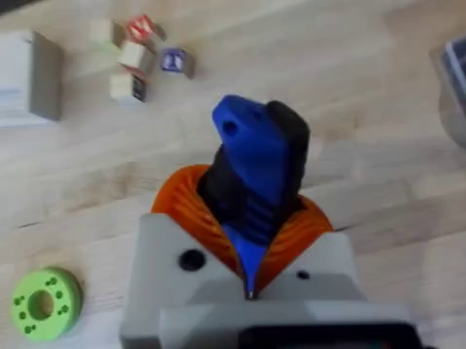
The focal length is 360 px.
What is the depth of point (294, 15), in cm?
45.3
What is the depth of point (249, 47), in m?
0.460
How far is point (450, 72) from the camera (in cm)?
41.6
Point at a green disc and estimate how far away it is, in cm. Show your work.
Pixel: (46, 301)
Edges: (12, 304), (81, 304)
Span in pixels = 81 - 12 = 69 px
Real span: about 9.3 cm
Distance from the camera = focal length * real span / span in pixels = 360 * 9.3 / 69 = 48.5 cm
